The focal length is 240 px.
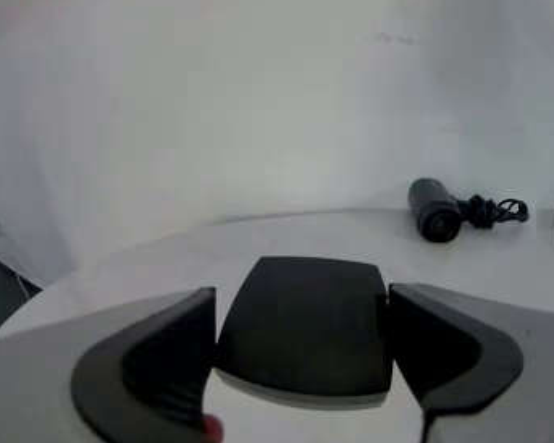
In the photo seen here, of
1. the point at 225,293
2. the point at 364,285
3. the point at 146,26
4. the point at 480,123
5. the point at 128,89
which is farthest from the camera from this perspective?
the point at 128,89

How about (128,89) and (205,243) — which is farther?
(128,89)

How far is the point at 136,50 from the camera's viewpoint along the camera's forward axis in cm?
39.5

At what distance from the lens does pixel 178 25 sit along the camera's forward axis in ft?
1.163

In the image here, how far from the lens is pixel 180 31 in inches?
14.20

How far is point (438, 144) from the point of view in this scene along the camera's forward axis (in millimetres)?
367

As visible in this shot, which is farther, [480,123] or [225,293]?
[480,123]

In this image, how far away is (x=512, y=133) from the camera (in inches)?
12.54

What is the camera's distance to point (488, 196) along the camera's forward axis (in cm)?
38.7

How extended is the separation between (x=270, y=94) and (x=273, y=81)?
0.94 inches

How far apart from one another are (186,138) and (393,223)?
1.427 ft

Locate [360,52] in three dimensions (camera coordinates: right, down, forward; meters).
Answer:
(0.137, -0.276, 0.322)

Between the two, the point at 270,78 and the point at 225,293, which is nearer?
the point at 225,293

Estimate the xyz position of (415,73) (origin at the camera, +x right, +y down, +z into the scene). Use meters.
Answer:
(0.234, -0.243, 0.318)

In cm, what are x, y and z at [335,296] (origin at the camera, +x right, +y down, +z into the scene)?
(2.6, 3.5, 11.0)

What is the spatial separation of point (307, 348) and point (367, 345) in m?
0.024

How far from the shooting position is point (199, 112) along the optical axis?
43.3 cm

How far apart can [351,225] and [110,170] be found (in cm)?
58.7

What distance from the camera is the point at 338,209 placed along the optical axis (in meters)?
0.467

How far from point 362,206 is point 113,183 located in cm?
60.5

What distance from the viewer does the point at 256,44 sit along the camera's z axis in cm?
35.0

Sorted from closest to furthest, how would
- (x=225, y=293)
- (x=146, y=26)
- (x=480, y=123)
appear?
(x=225, y=293) < (x=480, y=123) < (x=146, y=26)

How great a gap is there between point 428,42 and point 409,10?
0.213 ft
